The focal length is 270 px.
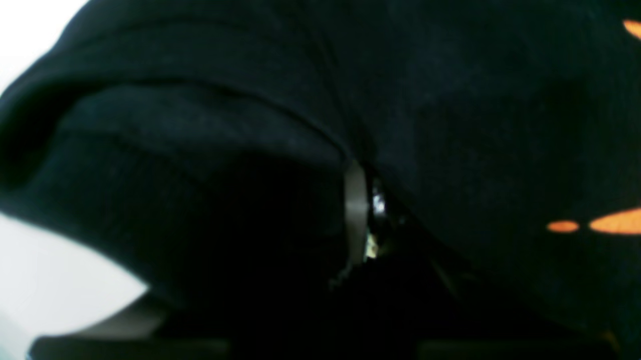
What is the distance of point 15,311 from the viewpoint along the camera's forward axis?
0.632 ft
